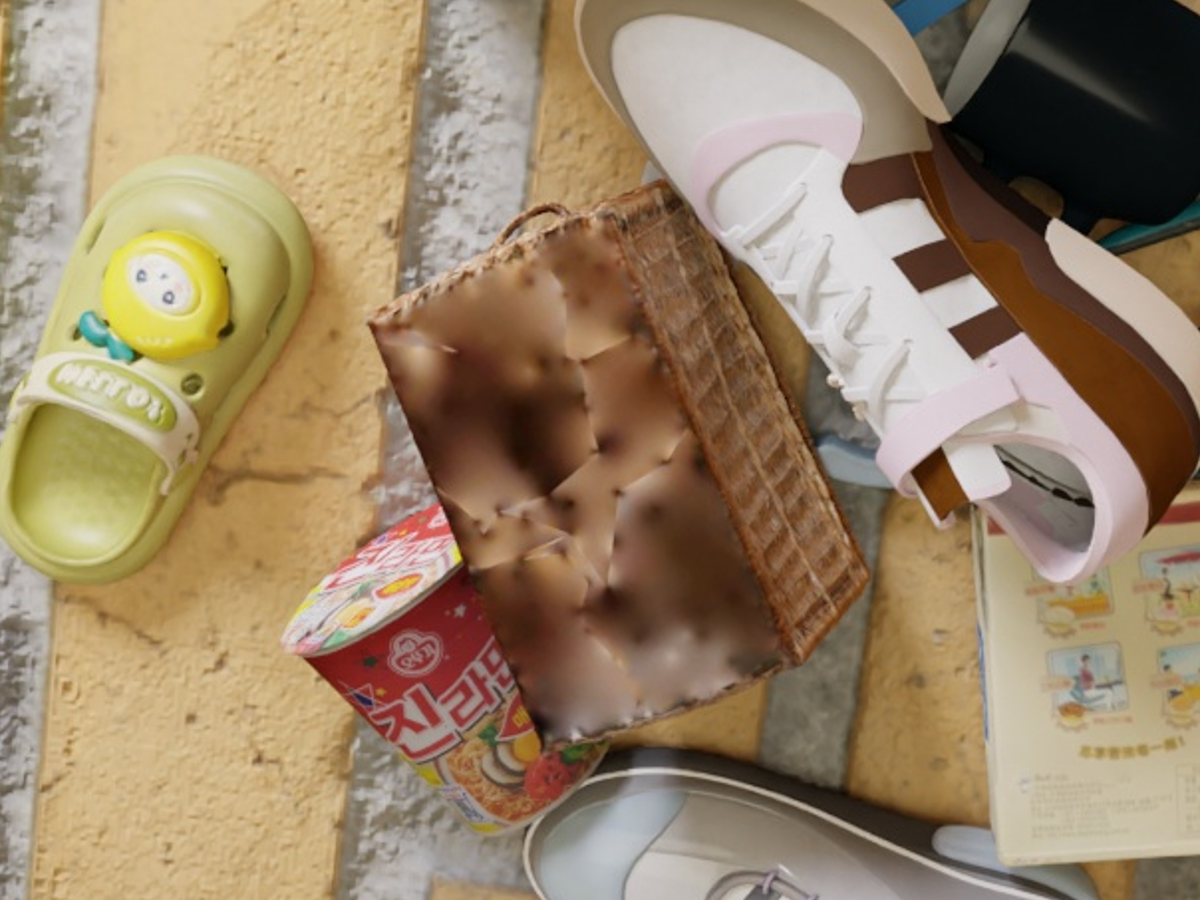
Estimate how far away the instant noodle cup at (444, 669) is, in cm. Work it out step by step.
Edges: (351, 557), (533, 818)
Actual size ≈ 12.8 cm
Size in the image = sqrt((533 - 351)^2 + (818 - 557)^2) = 318 px
Focal length ≈ 1820 px
Depth = focal length * actual size / size in the image = 1820 * 12.8 / 318 = 73.3 cm
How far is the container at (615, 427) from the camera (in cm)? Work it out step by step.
Edges: (524, 212), (731, 692)
Actual size ≈ 19.8 cm
Size in the image = sqrt((731 - 524)^2 + (692 - 212)^2) = 523 px
Depth = focal length * actual size / size in the image = 1820 * 19.8 / 523 = 68.9 cm
